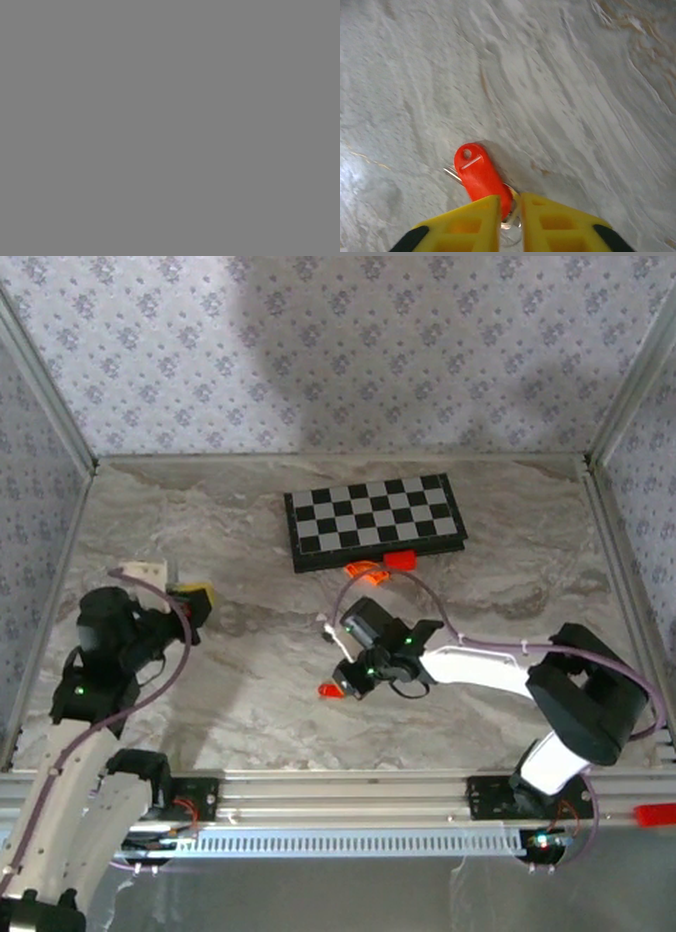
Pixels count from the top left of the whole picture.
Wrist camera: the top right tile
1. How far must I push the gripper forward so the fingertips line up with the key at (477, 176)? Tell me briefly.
Along the tool axis, the key at (477, 176) sits beyond the tool tip by 2.5 cm.
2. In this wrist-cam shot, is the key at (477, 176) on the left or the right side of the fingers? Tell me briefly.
The key at (477, 176) lies to the gripper's left.
